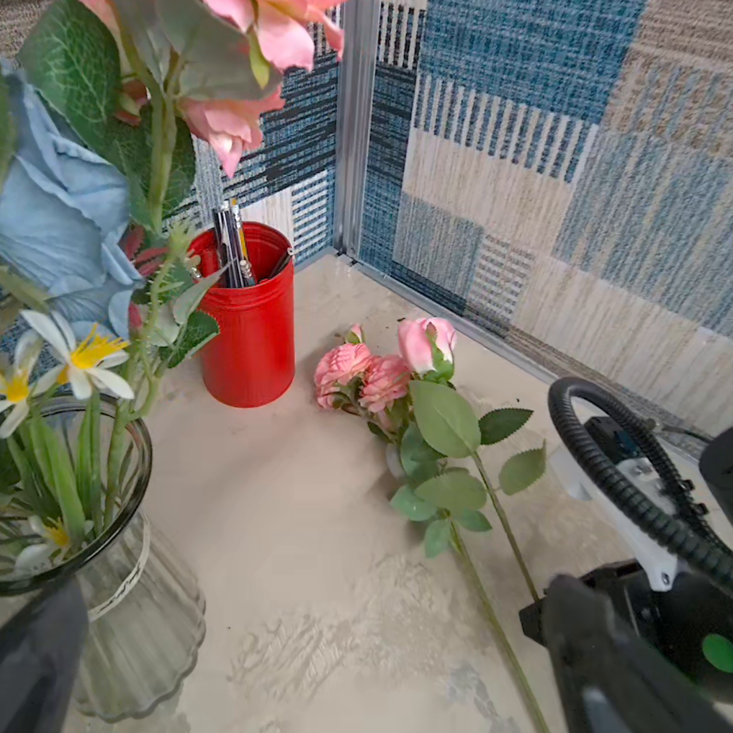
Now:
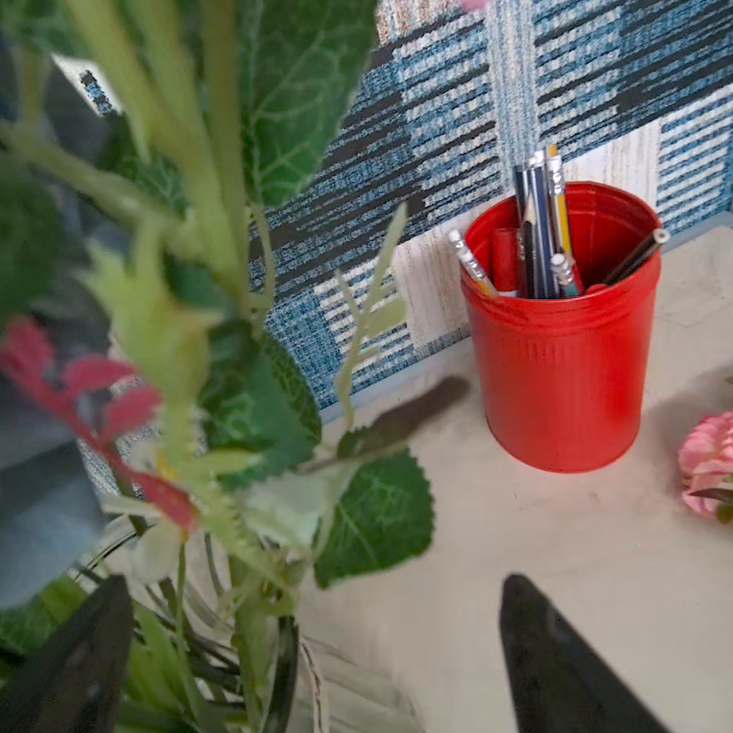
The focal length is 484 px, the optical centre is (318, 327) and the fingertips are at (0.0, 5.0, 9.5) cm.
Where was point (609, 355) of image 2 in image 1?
[271, 324]
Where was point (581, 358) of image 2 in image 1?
[257, 325]
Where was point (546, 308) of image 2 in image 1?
[237, 293]
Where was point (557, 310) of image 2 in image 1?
[243, 294]
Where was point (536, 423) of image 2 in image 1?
[237, 375]
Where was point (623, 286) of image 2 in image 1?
[276, 279]
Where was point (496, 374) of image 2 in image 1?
[211, 351]
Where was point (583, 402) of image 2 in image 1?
[261, 356]
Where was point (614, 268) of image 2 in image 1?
[271, 272]
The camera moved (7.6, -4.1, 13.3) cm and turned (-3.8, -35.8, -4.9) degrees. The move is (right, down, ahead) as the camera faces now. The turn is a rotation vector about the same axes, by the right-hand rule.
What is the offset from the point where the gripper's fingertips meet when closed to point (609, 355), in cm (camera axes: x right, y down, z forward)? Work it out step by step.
Same point in image 1: (271, 324)
Lens distortion: small
Corrected for the turn = (271, 324) rotated by (3.8, 35.8, 4.9) degrees = (603, 298)
Parallax in y = 298 - 355 = -57 px
Pixels from centre = 298 - 327 = -29 px
Depth = (focal length · move down - pixels from centre · move ahead) / parallax = (484 · (-4.1) - (-29) · 13.3) / (-57) = (-1984.4 - (-385.7)) / (-57) = -1598.7 / (-57) = 28.0 cm
Right of the camera ≈ 17.0 cm
Down from the camera ≈ 1.5 cm
Offset = (right, down, depth) - fingertips = (17.0, 1.5, 28.0) - (0.0, 5.0, 9.5) = (17.0, -3.5, 18.5) cm
Between the fingers? no
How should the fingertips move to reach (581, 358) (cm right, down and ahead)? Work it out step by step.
Same point in image 1: (257, 325)
Lens distortion: small
Corrected for the turn = (257, 325) rotated by (3.8, 35.8, 4.9) degrees = (584, 298)
Parallax in y = 298 - 358 = -60 px
Pixels from centre = 298 - 327 = -29 px
Depth = (focal length · move down - pixels from centre · move ahead) / parallax = (484 · (-4.1) - (-29) · 13.3) / (-60) = (-1984.4 - (-385.7)) / (-60) = -1598.7 / (-60) = 26.6 cm
Right of the camera = (x - centre x) · depth / focal length = (581 - 318) · 26.6 / 484 = 14.5 cm
Down from the camera = (y - centre y) · depth / focal length = (358 - 327) · 26.6 / 484 = 1.7 cm
Offset = (right, down, depth) - fingertips = (14.5, 1.7, 26.6) - (0.0, 5.0, 9.5) = (14.5, -3.3, 17.1) cm
Between the fingers? no
